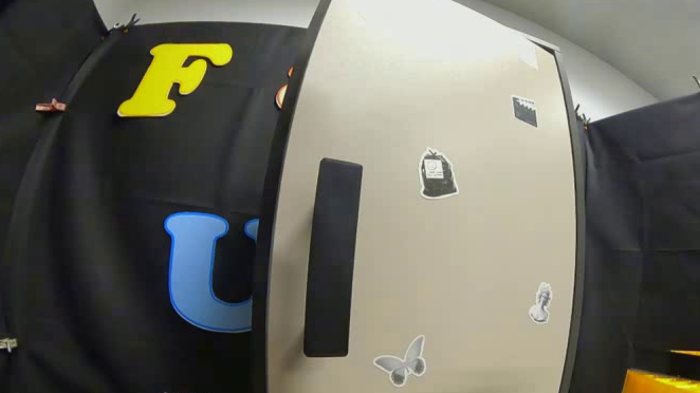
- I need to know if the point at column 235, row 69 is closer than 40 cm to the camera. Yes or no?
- No
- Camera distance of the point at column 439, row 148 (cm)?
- About 36.3 cm from the camera.
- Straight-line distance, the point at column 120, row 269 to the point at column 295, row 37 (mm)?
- My estimate is 954 mm.
